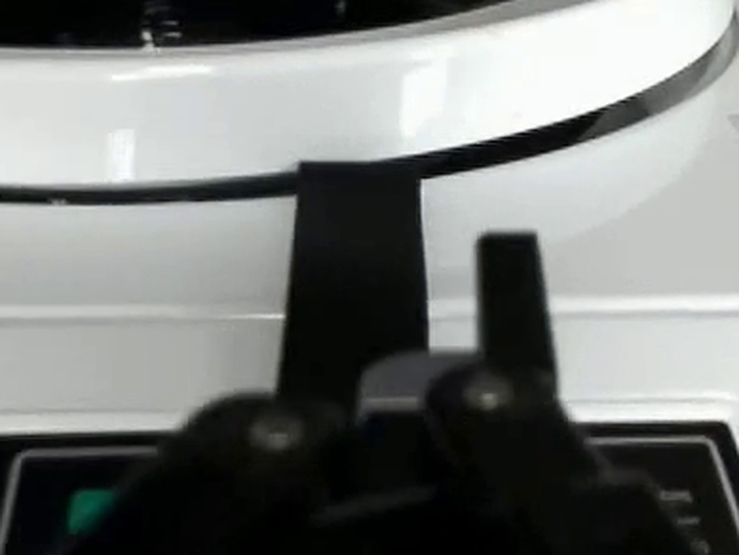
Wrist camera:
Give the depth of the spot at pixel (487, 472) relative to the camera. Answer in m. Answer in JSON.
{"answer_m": 0.11}
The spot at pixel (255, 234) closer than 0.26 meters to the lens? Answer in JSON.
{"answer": false}
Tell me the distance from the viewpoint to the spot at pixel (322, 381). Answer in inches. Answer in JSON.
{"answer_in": 14}
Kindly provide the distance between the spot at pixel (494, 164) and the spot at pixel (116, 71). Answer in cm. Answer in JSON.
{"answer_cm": 13}
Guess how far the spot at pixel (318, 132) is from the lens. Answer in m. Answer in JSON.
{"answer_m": 0.44}
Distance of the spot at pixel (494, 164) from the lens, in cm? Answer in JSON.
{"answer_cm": 47}
